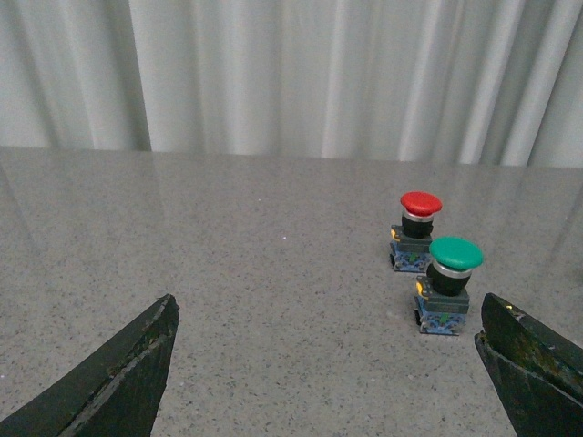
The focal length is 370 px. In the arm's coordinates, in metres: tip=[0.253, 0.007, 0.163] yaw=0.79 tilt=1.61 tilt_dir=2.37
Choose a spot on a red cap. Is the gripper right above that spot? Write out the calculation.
Red cap: pixel (422, 204)
Where the gripper would land: below the image
Error right in the image ≈ 0.116 m
Error up in the image ≈ 0.229 m
Image right, in the arm's axes = (cos(yaw), sin(yaw)) = (cos(0.79), sin(0.79)) = (0.704, 0.710)
Image up, in the arm's axes = (-sin(yaw), cos(yaw)) = (-0.710, 0.704)
Move = error right × image right + error up × image up = 0.116 × (0.704, 0.710) + 0.229 × (-0.710, 0.704) = (-0.081, 0.244) m
Goal = tip + move = (0.253, 0.007) + (-0.081, 0.244) = (0.172, 0.251) m
Length of the move = √((-0.081)² + 0.244²) = 0.257 m
Lined up (within 0.02 m)? 0.257 ≥ 0.02, so no
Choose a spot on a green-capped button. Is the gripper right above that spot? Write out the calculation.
Green-capped button: pixel (454, 252)
Where the gripper would land: below the image
Error right in the image ≈ 0.114 m
Error up in the image ≈ 0.145 m
Image right, in the arm's axes = (cos(yaw), sin(yaw)) = (cos(0.79), sin(0.79)) = (0.704, 0.710)
Image up, in the arm's axes = (-sin(yaw), cos(yaw)) = (-0.710, 0.704)
Move = error right × image right + error up × image up = 0.114 × (0.704, 0.710) + 0.145 × (-0.710, 0.704) = (-0.023, 0.183) m
Goal = tip + move = (0.253, 0.007) + (-0.023, 0.183) = (0.230, 0.190) m
Length of the move = √((-0.023)² + 0.183²) = 0.184 m
Lined up (within 0.02 m)? 0.184 ≥ 0.02, so no
